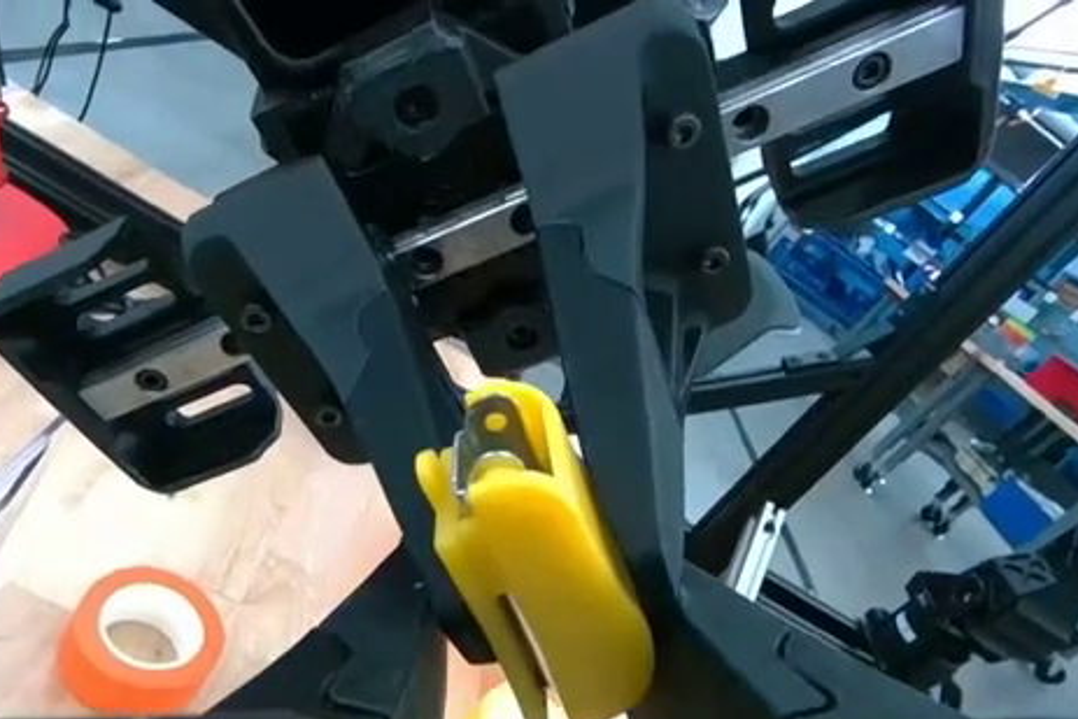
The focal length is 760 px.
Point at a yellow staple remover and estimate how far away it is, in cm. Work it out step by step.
Position in the image: (534, 559)
Edges: (457, 588), (601, 527)
Span in the image = sqrt((601 - 457)^2 + (588 - 527)^2) = 156 px
True span ≈ 1.6 cm
Depth = focal length * true span / span in the image = 760 * 1.6 / 156 = 7.8 cm
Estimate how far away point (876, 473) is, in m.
3.93
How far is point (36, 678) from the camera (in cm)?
29.6
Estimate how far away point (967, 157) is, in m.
0.13
